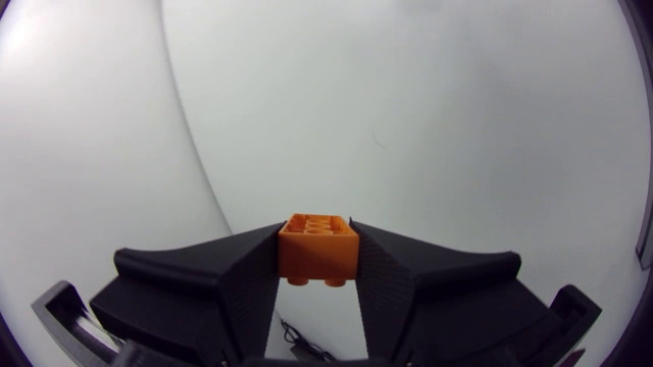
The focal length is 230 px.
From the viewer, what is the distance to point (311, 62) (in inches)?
9.70

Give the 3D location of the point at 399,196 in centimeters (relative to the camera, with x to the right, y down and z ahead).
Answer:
(8.9, 3.2, 23.4)

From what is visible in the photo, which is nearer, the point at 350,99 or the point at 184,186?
the point at 350,99

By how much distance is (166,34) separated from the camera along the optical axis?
1.808ft

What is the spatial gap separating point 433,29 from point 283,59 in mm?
187

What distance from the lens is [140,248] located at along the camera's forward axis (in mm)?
460

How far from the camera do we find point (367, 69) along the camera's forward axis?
8.13 inches

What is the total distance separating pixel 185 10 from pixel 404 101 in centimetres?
57.3

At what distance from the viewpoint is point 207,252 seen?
55 millimetres

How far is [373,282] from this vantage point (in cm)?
6.7

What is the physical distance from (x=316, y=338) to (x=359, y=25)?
76.2 centimetres

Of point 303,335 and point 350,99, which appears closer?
point 350,99

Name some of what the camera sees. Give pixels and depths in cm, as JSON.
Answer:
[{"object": "orange duplo brick", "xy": [317, 250], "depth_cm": 8.4}]

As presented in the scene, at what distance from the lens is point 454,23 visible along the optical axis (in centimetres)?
13.6

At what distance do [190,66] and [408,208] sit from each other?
559 mm

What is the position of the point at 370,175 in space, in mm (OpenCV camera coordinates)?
(61, 11, 250)

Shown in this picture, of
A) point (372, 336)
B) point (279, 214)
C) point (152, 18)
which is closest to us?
point (372, 336)

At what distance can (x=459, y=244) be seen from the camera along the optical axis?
19.9 cm
